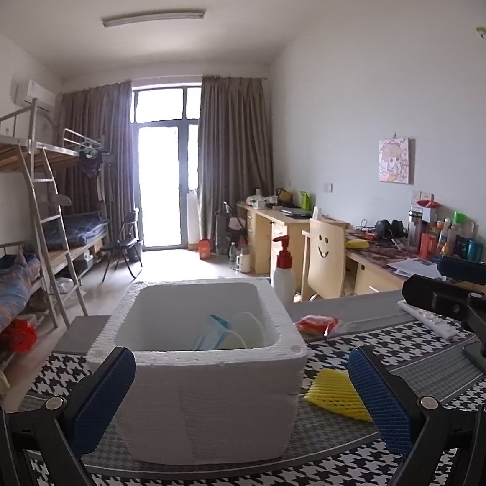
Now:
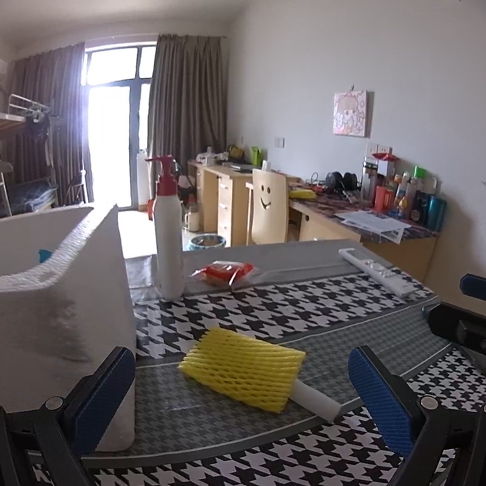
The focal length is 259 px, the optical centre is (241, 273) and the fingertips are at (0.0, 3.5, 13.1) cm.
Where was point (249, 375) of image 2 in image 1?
[355, 399]
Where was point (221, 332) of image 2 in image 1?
[328, 371]
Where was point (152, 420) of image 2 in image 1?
[293, 435]
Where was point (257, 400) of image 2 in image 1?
[361, 415]
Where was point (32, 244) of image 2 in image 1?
[201, 309]
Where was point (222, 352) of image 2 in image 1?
[333, 385]
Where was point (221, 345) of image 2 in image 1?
[332, 381]
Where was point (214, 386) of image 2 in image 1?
[331, 408]
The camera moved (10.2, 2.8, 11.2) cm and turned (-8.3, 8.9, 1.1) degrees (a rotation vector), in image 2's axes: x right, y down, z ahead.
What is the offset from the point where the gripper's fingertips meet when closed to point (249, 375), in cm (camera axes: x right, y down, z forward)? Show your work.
Same point in image 1: (355, 399)
Lens distortion: too large to triangulate
Estimated depth ≈ 23.0 cm
Right of the camera ≈ 0.8 cm
Down from the camera ≈ 9.6 cm
From the fingertips = (right, down, depth) - fingertips = (0.8, 9.6, 23.0) - (0.0, 3.5, 13.1) = (0.8, 6.1, 9.9) cm
Between the fingers? no
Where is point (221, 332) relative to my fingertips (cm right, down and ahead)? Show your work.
Same point in image 1: (328, 371)
Lens distortion: too large to triangulate
Estimated depth ≈ 27.7 cm
Right of the camera ≈ -2.1 cm
Down from the camera ≈ 6.5 cm
From the fingertips = (right, down, depth) - fingertips = (-2.1, 6.5, 27.7) - (0.0, 3.5, 13.1) = (-2.1, 3.0, 14.6) cm
Between the fingers? no
